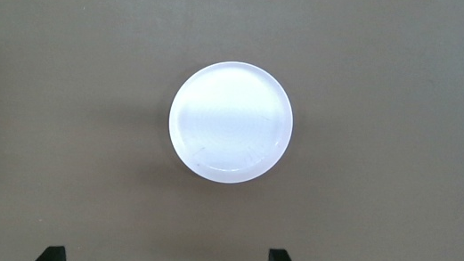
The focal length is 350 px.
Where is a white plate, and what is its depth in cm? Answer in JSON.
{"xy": [232, 111], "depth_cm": 52.5}
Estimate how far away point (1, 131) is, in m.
0.541
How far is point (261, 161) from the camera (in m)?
0.536
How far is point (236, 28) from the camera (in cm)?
50.3
